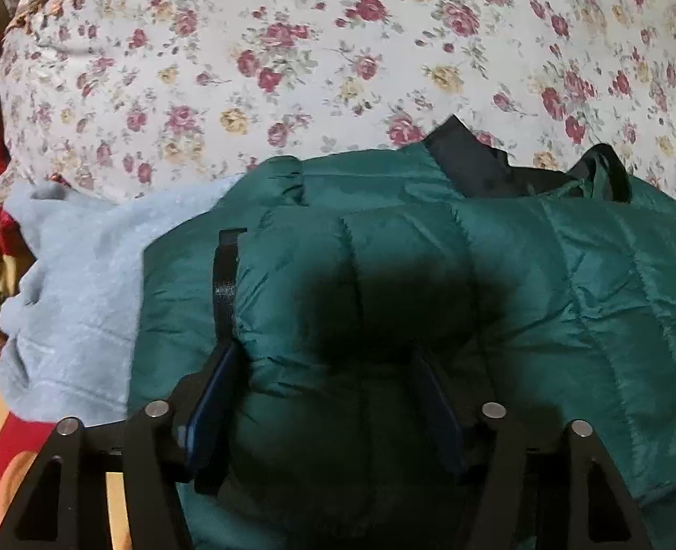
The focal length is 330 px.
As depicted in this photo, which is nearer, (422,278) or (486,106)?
(422,278)

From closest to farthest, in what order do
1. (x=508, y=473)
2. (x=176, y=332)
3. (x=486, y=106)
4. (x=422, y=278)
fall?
(x=508, y=473), (x=422, y=278), (x=176, y=332), (x=486, y=106)

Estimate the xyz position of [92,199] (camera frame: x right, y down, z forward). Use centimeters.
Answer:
(-26.5, -8.2, 27.3)

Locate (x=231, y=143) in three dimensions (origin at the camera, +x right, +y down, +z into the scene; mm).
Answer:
(-88, -110, 247)

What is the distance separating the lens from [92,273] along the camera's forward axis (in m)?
0.211

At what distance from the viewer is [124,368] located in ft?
0.553

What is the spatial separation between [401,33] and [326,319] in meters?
0.232

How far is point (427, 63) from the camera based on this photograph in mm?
208

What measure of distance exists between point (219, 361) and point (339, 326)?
41mm

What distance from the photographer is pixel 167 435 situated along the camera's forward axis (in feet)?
0.214

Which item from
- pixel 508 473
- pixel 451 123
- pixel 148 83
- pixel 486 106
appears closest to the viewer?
pixel 508 473

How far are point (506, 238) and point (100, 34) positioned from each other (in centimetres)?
47.4

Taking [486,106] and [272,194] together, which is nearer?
[272,194]

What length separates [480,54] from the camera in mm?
199

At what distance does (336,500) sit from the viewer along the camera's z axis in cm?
8.1

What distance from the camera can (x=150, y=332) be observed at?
0.447ft

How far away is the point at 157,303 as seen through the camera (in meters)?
0.145

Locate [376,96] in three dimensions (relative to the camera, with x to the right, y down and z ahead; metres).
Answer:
(0.031, -0.136, 0.222)

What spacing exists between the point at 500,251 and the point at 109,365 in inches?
8.73

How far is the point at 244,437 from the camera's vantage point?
0.092 metres

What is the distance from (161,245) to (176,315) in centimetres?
5.1

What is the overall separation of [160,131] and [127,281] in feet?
0.501

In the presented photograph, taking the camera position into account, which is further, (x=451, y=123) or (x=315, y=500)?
(x=451, y=123)
